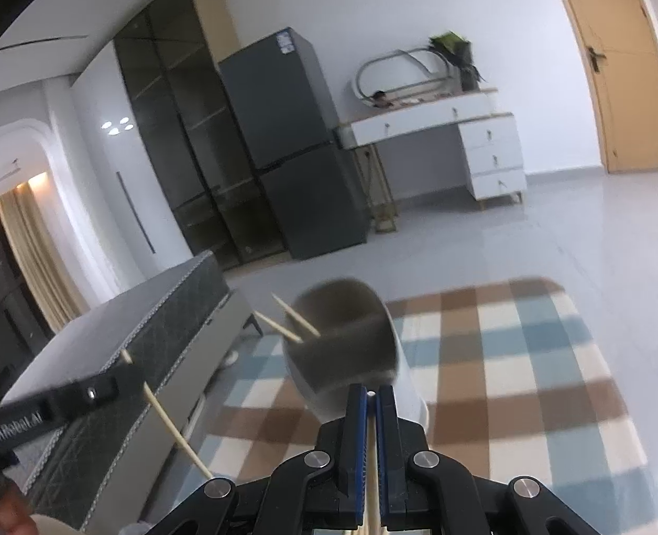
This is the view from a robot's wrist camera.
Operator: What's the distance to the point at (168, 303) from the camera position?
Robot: about 3.2 feet
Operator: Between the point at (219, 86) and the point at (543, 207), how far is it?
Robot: about 6.8 feet
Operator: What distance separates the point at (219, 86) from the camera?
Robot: about 5.7 feet
